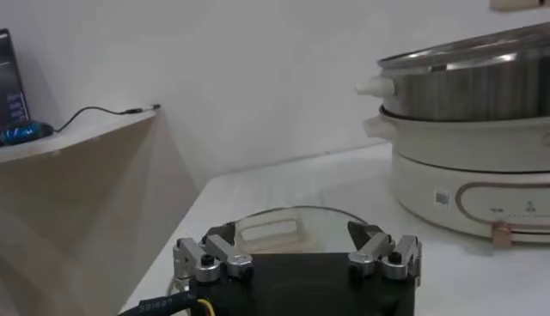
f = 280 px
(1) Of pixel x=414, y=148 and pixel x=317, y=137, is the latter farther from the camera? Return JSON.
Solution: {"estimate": true}
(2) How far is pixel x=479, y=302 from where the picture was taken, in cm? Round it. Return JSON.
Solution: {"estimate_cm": 26}
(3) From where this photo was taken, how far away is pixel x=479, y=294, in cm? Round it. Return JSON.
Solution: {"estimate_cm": 26}
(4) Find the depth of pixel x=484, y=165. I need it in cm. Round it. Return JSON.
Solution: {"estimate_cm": 30}
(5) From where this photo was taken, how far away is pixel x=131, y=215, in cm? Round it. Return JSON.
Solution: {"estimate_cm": 81}
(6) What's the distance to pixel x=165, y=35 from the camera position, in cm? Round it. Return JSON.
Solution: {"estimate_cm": 67}
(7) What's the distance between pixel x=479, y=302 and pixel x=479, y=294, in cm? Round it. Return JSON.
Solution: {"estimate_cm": 1}
